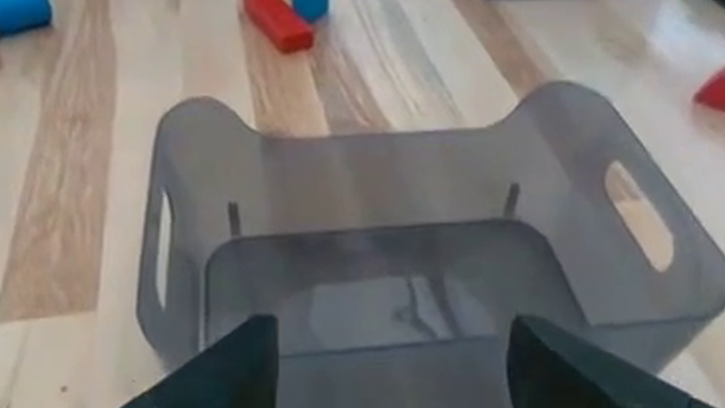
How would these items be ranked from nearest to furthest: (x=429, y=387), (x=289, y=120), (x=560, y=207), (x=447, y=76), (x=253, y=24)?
(x=429, y=387) → (x=560, y=207) → (x=289, y=120) → (x=447, y=76) → (x=253, y=24)

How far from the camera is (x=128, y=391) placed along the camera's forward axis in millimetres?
262

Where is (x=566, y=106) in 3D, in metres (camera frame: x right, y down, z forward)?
(0.094, -0.045, 0.305)

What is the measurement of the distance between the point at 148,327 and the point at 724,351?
10.04 inches

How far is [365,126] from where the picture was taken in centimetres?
40.9

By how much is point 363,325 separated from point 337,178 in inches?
3.07

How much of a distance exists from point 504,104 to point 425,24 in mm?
115

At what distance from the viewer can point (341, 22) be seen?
19.93 inches

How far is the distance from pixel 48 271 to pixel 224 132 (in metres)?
0.113

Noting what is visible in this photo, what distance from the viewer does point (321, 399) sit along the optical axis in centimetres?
20.7

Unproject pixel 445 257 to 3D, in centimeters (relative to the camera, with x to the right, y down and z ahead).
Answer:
(4.1, 2.7, 32.8)

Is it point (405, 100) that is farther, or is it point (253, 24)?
point (253, 24)

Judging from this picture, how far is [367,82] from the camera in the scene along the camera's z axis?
44.6 centimetres

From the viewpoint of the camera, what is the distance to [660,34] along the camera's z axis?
1.702 ft

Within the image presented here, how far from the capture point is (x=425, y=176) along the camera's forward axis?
0.340 metres

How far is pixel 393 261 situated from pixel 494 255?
2.06 inches

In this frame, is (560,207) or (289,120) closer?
(560,207)

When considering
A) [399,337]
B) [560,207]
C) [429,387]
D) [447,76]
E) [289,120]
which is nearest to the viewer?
[429,387]

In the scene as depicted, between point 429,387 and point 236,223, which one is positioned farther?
point 236,223

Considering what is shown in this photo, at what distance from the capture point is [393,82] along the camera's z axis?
44.8cm

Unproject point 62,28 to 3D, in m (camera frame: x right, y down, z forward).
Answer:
(-0.225, -0.131, 0.478)

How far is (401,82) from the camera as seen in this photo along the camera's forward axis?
1.472ft

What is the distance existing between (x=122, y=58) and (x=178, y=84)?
0.054 metres
